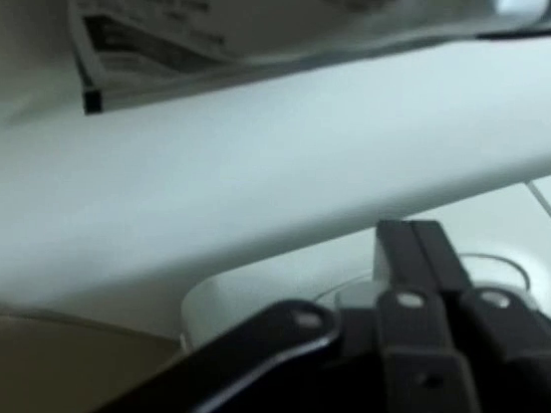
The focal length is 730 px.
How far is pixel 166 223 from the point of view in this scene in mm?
196

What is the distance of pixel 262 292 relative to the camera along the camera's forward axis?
19.0 cm

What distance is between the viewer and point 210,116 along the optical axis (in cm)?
17.1

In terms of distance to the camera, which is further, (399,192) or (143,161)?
(399,192)

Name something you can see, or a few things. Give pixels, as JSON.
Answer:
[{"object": "curved button", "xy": [357, 293]}]

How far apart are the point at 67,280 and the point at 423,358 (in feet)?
0.411

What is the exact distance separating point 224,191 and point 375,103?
45 millimetres

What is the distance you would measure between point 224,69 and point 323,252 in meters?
0.086

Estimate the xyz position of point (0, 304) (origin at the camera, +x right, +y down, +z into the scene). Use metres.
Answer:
(-0.075, 0.027, 0.200)

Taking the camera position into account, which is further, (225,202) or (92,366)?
(92,366)

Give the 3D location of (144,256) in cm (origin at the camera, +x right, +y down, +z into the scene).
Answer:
(-3.6, 1.4, 20.4)

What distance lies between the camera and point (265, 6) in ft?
0.342

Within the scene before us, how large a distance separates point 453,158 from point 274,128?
6.3 cm

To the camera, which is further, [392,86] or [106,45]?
[392,86]

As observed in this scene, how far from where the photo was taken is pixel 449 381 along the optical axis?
0.098 metres

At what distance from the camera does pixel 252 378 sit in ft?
0.344

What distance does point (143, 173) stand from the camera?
0.178 m

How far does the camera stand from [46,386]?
0.232 m
